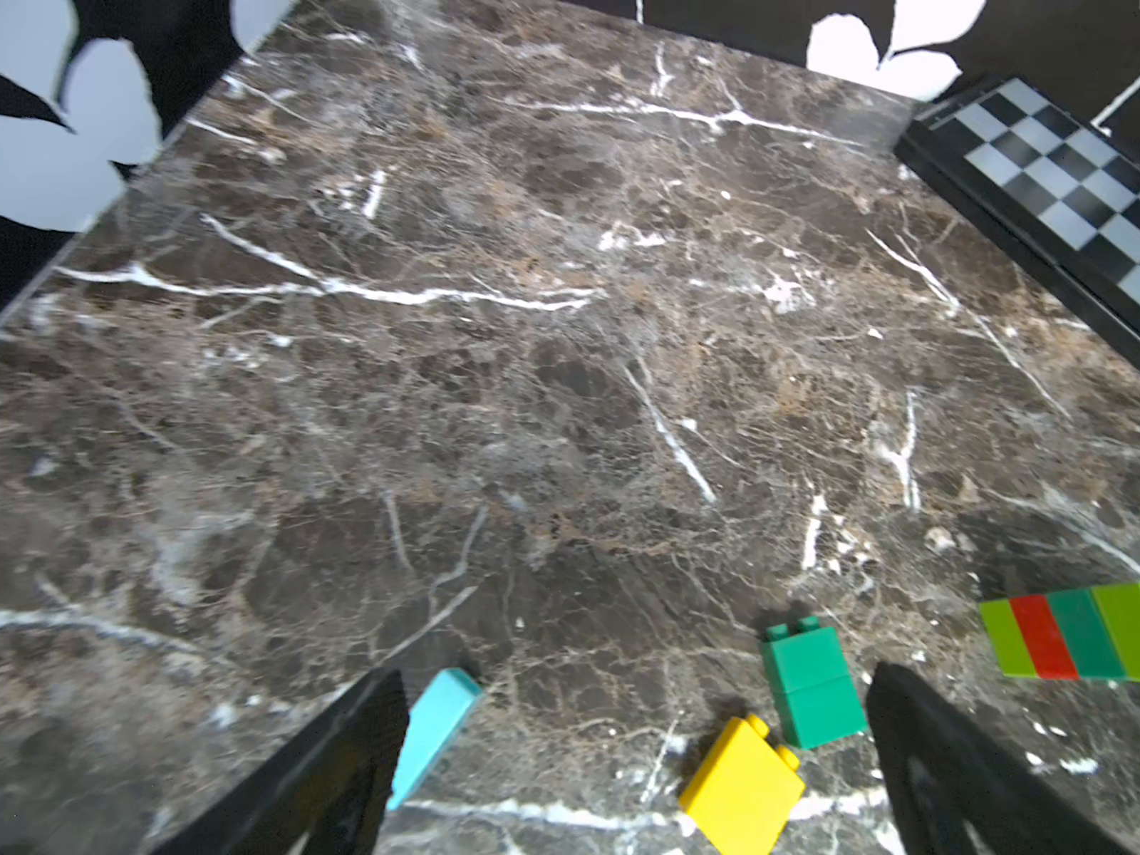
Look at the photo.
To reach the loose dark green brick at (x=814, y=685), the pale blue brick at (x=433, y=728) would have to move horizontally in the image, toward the right.
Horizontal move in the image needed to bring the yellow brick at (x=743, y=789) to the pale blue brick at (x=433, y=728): left.
